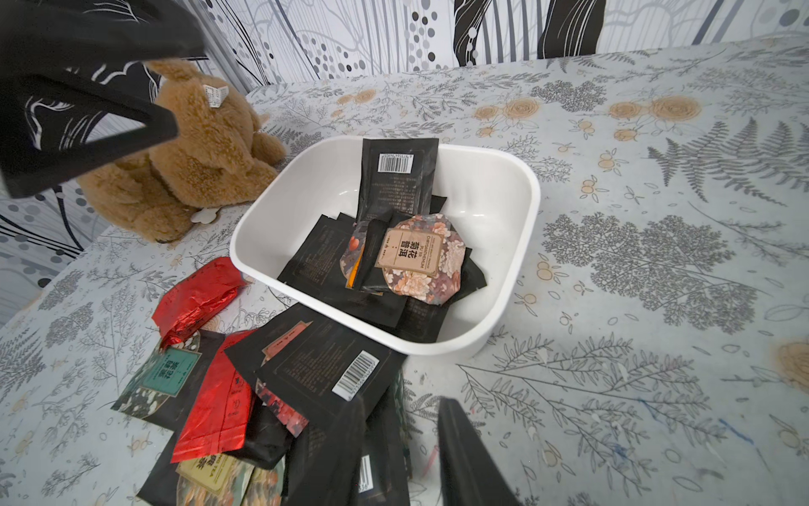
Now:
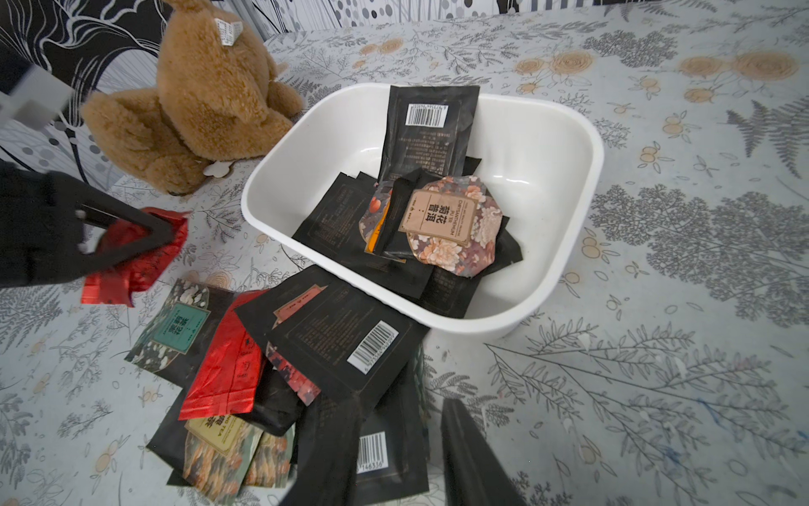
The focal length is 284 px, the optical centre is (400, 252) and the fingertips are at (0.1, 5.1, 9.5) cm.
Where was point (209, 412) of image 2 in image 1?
[201, 452]
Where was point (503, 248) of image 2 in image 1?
[469, 277]
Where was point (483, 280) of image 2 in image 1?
[452, 306]
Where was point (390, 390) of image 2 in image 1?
[372, 415]
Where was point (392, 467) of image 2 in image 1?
[377, 488]
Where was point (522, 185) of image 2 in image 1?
[483, 218]
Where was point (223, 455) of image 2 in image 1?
[215, 495]
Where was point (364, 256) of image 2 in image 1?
[345, 291]
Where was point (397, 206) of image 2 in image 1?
[373, 244]
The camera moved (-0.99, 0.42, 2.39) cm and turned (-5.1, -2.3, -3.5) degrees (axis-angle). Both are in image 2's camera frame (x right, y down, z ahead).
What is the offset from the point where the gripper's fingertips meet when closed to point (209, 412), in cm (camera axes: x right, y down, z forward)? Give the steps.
In image 1: (201, 452)
Lens distortion: small, but non-square pixels can throw off triangulation
Estimated depth: about 18.1 cm
Right of the camera: about -12.3 cm
Down from the camera: about 9.5 cm
From the fingertips = (right, down, depth) - fingertips = (-12.3, 9.5, 18.1) - (0.1, 5.1, 9.5) = (-12.4, 4.4, 8.6) cm
Between the fingers? no
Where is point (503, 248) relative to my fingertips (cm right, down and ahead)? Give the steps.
In image 1: (469, 277)
Lens distortion: small
Without the rotation = (469, 277) rotated by (5.1, 2.3, 3.5) degrees = (480, 256)
Disparity in x = 480 - 503 = -23 px
Pixels from centre = 480 - 400 = 80 px
Depth = (focal length * move right - pixels from centre * move ahead) / disparity = (284 * (-0.99) - 80 * 2.39) / (-23) = (-281.16 - 191.2) / (-23) = -472.36 / (-23) = 20.5 cm
Right of the camera = (x - centre x) * depth / focal length = (503 - 400) * 20.5 / 284 = 7.4 cm
Down from the camera = (y - centre y) * depth / focal length = (248 - 252) * 20.5 / 284 = -0.3 cm
From the fingertips = (right, down, depth) - fingertips = (7.4, -0.3, 20.5) - (0.1, 5.1, 9.5) = (7.3, -5.4, 11.0) cm
Between the fingers? no
